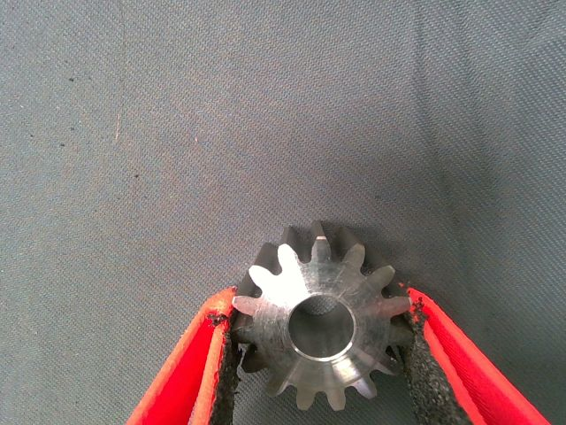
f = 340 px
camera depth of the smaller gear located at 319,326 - 8.8 cm
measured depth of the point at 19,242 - 10.9 cm
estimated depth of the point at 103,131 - 10.3 cm
